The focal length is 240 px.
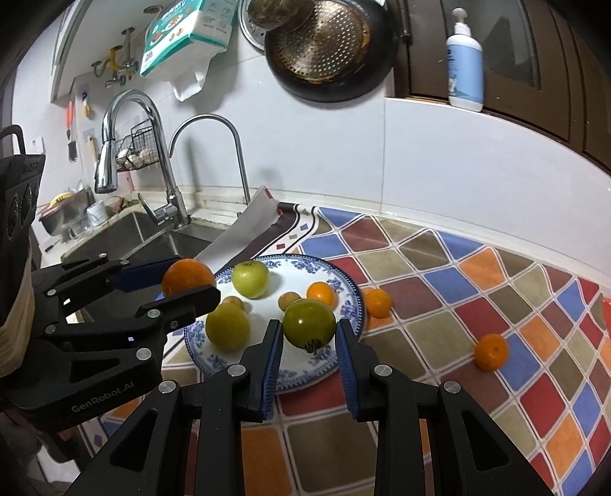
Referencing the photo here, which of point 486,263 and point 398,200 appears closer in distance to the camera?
point 486,263

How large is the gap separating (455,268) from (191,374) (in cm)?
40.2

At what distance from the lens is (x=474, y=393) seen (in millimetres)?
168

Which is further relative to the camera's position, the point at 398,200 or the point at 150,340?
the point at 398,200

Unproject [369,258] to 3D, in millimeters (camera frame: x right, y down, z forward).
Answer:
(96, -7, 369)

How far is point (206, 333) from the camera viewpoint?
8.90 inches

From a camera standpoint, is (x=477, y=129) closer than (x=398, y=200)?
Yes

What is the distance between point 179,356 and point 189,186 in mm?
564

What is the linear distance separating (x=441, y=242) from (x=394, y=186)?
4.82 inches

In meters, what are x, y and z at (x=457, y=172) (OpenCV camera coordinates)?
(0.235, -0.143, 0.299)

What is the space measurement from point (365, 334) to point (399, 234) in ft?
0.661

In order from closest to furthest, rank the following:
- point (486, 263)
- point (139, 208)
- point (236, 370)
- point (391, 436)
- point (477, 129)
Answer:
point (391, 436) < point (236, 370) < point (477, 129) < point (486, 263) < point (139, 208)

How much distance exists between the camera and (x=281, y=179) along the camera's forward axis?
468 millimetres

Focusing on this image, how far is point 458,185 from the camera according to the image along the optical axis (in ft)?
1.014

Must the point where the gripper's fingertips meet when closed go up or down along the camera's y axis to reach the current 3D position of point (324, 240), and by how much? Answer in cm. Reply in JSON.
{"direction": "up", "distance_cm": 7.7}

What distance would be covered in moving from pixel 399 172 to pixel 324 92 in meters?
0.181

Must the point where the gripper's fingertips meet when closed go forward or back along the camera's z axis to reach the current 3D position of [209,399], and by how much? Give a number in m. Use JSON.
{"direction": "back", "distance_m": 0.072}

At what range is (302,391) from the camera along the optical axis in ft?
0.656

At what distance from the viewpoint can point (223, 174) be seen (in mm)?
537

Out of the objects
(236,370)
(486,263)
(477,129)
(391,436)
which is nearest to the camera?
(391,436)

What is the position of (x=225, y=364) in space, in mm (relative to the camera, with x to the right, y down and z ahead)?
(-86, 105, 216)

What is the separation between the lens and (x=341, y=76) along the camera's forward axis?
0.265 m

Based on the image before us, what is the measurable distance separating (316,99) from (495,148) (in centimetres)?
30.2

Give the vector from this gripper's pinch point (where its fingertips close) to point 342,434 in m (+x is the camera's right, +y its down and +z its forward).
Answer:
(0.028, 0.111, 0.032)

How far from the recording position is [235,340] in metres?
0.224

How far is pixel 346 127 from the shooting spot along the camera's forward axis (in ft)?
1.136

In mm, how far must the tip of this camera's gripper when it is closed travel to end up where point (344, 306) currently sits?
152
